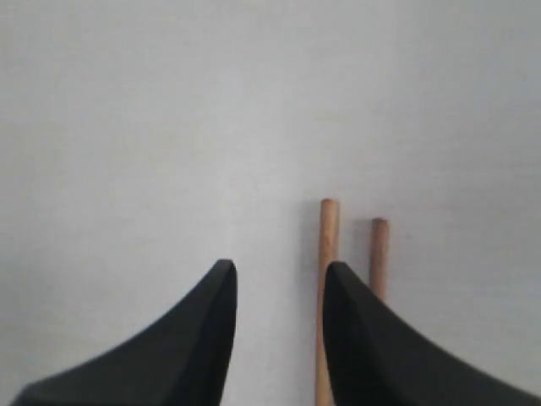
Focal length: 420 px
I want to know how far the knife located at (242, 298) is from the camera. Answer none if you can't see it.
none
So how far away from us is the spot at (159, 37) in this picture?
approx. 7.1 inches
Locate any chopsticks and estimate the distance from the camera (inches). Answer none if you can't see it.
(328, 238), 6.5 inches
How far is the spot at (166, 293) away from the spot at (308, 371)?
approx. 2.7 inches
